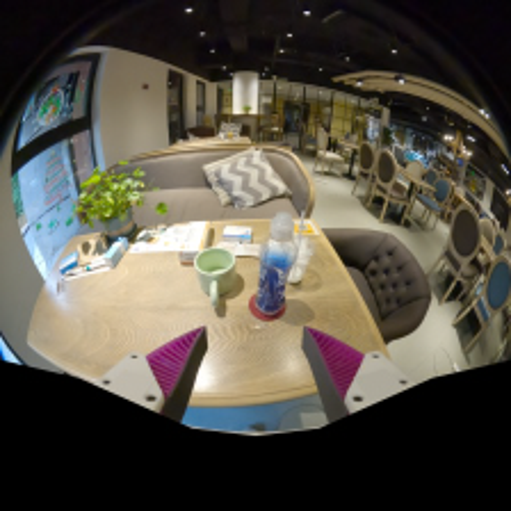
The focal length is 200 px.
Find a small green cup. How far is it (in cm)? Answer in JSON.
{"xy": [222, 263], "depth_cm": 53.4}
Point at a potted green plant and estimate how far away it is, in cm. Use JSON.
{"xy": [108, 197], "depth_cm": 50.9}
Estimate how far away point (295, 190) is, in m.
1.346
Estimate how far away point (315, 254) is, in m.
0.642
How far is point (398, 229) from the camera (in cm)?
221.5
